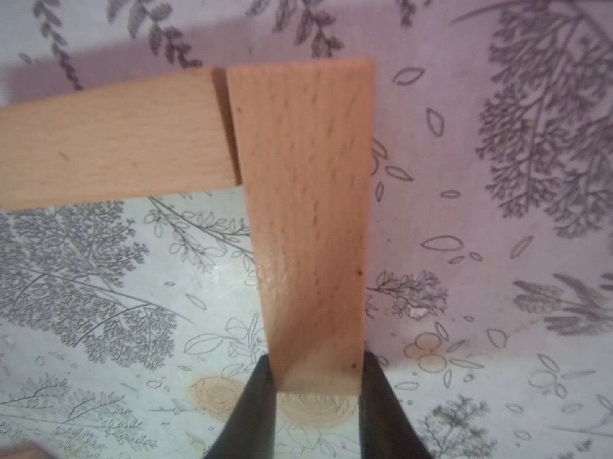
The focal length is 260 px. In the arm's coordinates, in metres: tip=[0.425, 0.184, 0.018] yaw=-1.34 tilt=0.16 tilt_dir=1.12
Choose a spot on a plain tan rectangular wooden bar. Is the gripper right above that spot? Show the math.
Plain tan rectangular wooden bar: pixel (132, 139)
Where the gripper would land: (317, 372)
Gap right in the picture ~ -0.043 m
Gap up in the picture ~ 0.077 m
Picture right, in the arm's axes = (cos(yaw), sin(yaw)) = (cos(-1.34), sin(-1.34)) = (0.229, -0.973)
Picture up, in the arm's axes = (-sin(yaw), cos(yaw)) = (0.973, 0.229)
Move = gap right * picture right + gap up * picture up = -0.043 * (0.229, -0.973) + 0.077 * (0.973, 0.229) = (0.065, 0.059) m
New position = tip + move = (0.425, 0.184) + (0.065, 0.059) = (0.490, 0.243) m
Distance to move = sqrt(0.065**2 + 0.059**2) = 0.088 m
Lined up (within 0.02 m)? 0.088 >= 0.02, so no
